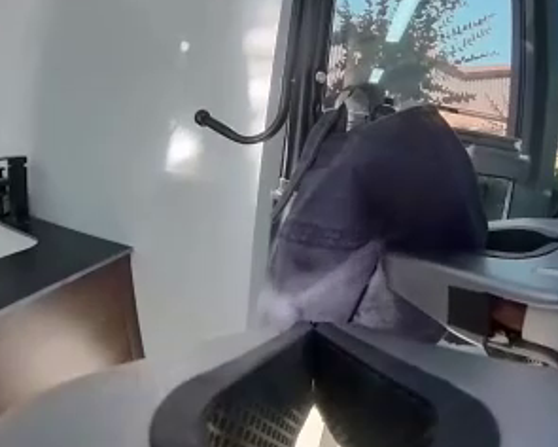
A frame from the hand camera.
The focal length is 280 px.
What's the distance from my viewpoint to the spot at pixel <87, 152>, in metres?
0.616 metres
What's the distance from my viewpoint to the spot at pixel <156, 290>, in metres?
0.664 metres
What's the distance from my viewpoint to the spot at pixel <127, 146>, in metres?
0.591 metres
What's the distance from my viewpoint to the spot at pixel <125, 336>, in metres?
0.660 metres
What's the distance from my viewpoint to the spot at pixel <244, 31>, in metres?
0.487 metres
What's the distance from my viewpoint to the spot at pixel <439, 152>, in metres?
0.128 metres
